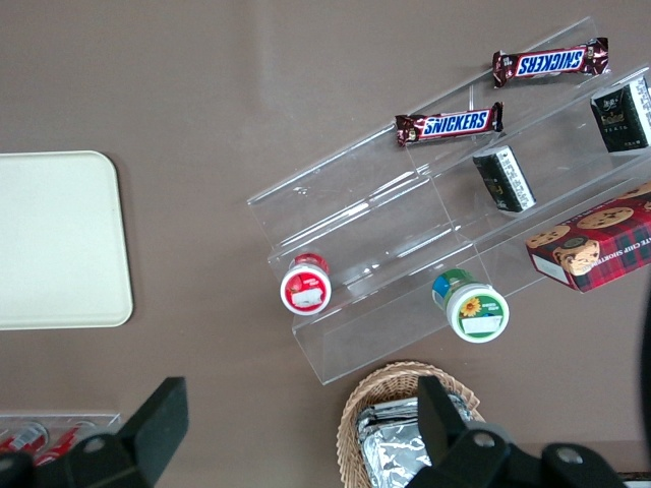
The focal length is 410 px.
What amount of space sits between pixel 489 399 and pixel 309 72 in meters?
0.548

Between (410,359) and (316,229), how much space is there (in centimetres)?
24.6

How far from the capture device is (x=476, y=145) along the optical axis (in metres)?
0.539

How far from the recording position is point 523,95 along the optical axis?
538 mm

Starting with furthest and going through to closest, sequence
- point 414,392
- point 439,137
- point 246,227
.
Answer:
point 414,392 → point 246,227 → point 439,137

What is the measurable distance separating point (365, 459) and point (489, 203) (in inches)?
15.25

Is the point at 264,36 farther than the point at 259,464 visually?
No

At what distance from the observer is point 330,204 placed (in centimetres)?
56.5

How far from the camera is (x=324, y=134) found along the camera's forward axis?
1.804 feet

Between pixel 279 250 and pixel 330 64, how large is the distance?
0.854 feet

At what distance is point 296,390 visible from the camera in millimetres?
620

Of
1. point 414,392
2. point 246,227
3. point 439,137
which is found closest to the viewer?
point 439,137

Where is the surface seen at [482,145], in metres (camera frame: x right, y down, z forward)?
(0.199, -0.125, 0.533)

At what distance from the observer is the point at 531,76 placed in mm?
520

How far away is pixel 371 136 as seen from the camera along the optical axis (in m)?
0.548

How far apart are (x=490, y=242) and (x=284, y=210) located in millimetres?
275

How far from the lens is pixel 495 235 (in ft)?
1.682

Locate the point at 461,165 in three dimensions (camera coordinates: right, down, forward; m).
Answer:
(0.177, -0.104, 0.553)

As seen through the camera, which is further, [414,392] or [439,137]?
[414,392]

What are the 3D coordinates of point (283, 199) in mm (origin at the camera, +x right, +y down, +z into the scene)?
(-68, -58, 564)

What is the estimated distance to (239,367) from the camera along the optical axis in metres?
0.612

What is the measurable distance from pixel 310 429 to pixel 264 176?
1.295 feet

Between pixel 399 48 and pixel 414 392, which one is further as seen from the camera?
pixel 414 392
